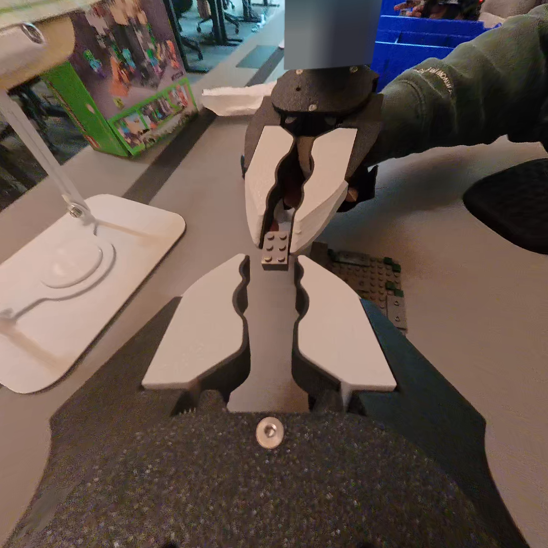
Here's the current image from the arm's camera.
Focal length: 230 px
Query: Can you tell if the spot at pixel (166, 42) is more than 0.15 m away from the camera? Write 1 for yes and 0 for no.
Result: 1
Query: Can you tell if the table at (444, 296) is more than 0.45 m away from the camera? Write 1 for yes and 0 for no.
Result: 0
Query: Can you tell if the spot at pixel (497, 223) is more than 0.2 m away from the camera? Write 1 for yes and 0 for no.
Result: 1
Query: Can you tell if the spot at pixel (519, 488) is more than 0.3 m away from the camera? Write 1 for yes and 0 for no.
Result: 0
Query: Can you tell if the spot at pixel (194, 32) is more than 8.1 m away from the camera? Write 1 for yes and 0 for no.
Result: 0
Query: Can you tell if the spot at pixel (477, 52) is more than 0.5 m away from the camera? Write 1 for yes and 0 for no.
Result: 0
